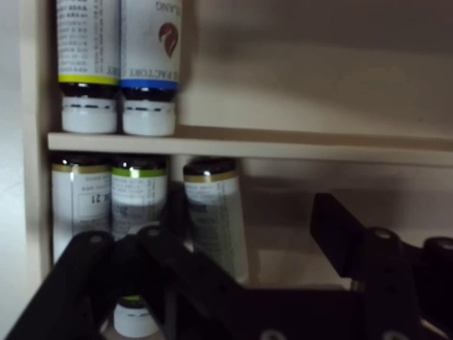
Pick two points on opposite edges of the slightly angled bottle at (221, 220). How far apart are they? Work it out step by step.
Real size: about 2.3 cm
Edge pixels: (191, 224), (242, 218)
Size in the image = sqrt((242 - 191)^2 + (224 - 218)^2) = 51 px
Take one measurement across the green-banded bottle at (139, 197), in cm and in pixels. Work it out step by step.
Real size: about 2.2 cm
Edge pixels: (112, 197), (166, 197)
Size in the image = 166 - 112 = 54 px
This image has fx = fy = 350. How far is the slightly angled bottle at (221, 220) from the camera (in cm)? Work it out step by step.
Distance = focal length * real size / size in the image = 350 * 2.3 / 51 = 15.8 cm
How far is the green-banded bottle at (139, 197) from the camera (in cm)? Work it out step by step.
Distance = focal length * real size / size in the image = 350 * 2.2 / 54 = 14.3 cm
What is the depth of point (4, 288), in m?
0.164
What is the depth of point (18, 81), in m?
0.148
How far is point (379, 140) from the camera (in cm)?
16.4
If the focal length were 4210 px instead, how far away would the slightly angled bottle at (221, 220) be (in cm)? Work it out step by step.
Distance = focal length * real size / size in the image = 4210 * 2.3 / 51 = 189.9 cm
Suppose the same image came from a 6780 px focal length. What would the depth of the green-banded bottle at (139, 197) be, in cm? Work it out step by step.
Distance = focal length * real size / size in the image = 6780 * 2.2 / 54 = 276.2 cm
